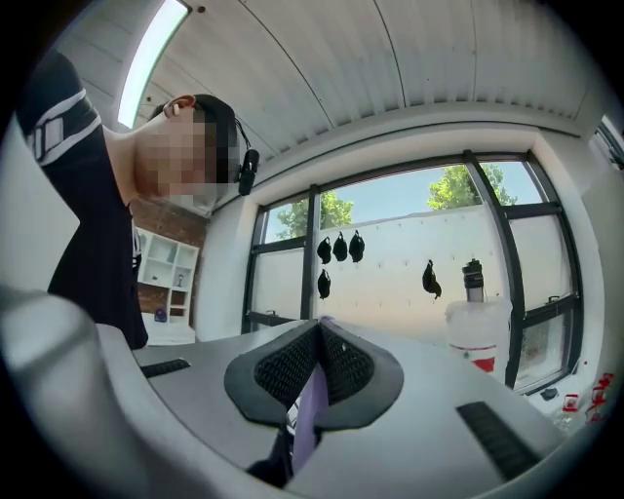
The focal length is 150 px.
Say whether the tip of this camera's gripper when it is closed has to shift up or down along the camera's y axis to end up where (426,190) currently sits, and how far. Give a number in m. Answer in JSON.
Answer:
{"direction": "up", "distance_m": 0.582}

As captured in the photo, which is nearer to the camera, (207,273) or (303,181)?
(303,181)

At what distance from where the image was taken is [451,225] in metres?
0.954

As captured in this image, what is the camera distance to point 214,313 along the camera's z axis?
4.949ft

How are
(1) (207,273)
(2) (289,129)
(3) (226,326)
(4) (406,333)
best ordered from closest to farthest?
(4) (406,333) < (2) (289,129) < (3) (226,326) < (1) (207,273)

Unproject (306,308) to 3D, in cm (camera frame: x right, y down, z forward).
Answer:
(-12.5, 53.7, 125.3)

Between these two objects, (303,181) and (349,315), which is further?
(303,181)

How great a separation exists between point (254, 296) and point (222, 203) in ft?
5.387

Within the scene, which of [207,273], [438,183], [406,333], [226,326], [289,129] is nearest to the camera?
[406,333]

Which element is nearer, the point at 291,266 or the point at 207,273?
the point at 291,266

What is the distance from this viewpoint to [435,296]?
0.897m

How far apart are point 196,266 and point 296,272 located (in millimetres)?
1913

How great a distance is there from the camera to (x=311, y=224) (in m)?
1.482

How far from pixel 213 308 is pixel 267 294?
2.620ft

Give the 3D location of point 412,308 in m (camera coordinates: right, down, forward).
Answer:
(0.689, 0.451, 0.953)

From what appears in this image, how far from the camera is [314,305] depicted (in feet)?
4.251

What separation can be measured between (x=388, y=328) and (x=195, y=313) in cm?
266.1

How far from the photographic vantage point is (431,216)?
1051 mm

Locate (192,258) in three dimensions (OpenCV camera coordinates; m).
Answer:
(-1.919, 0.158, 1.795)

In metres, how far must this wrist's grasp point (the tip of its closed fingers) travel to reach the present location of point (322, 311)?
1.280

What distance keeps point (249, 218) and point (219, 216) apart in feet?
2.468

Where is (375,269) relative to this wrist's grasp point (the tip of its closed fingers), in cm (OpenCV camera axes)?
(46.1, 12.2, 106.0)

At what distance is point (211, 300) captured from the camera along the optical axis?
5.305ft

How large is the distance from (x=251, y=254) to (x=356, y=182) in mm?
1558

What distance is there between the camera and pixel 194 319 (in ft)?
5.852

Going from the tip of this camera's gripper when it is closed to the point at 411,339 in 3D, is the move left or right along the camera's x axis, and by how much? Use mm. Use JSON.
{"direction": "right", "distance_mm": 675}

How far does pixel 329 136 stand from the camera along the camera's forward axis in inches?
48.34
